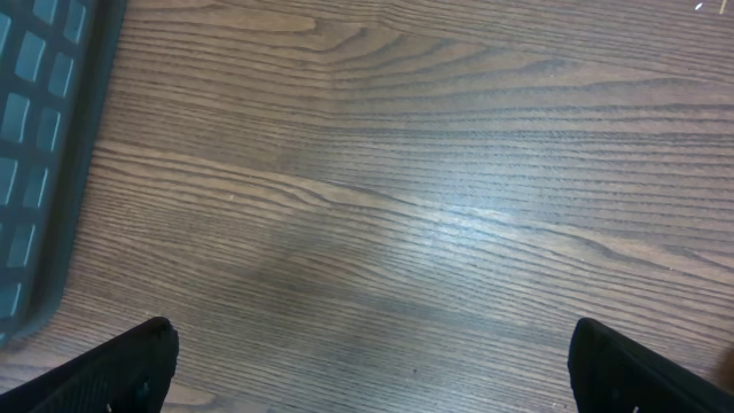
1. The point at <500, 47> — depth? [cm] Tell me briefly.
The distance between the lens and the point at <500, 47> is 27.4 cm.
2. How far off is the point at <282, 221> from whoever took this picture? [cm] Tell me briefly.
The distance between the lens and the point at <282, 221> is 27.0 cm.
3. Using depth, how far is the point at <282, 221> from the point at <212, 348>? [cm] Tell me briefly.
distance from the point at <282, 221> to the point at <212, 348> is roughly 10.2 cm
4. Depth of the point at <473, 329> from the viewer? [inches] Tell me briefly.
In camera coordinates, the point at <473, 329> has a depth of 10.0 in.
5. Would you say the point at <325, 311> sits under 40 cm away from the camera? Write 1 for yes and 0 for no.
1
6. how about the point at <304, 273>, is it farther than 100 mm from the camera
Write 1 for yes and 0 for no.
1
